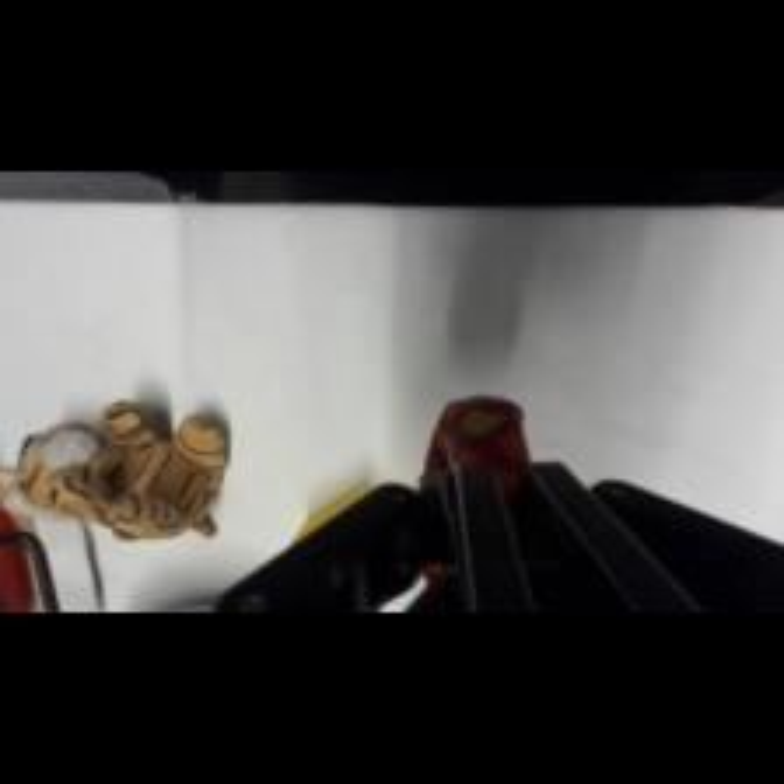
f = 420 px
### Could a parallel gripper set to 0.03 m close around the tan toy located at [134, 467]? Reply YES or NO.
NO

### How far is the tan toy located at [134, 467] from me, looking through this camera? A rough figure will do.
Close to 28 cm.

